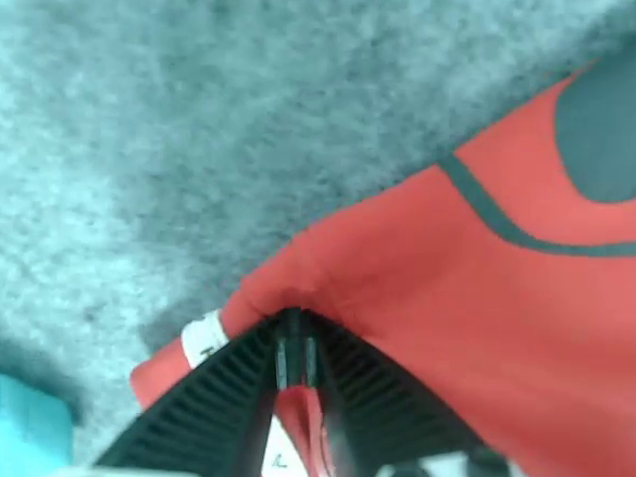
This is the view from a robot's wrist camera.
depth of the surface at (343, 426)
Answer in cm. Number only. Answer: 9.0
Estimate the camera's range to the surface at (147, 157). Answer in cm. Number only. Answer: 11.5
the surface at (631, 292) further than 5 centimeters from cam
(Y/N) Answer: Y
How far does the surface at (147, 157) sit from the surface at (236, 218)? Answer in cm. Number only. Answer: 2.5
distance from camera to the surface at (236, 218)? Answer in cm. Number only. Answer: 12.0
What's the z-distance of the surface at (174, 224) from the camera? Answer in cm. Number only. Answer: 12.1
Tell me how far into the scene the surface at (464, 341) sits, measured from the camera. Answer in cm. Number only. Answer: 12.3
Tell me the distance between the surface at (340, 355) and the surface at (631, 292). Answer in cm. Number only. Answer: 7.0
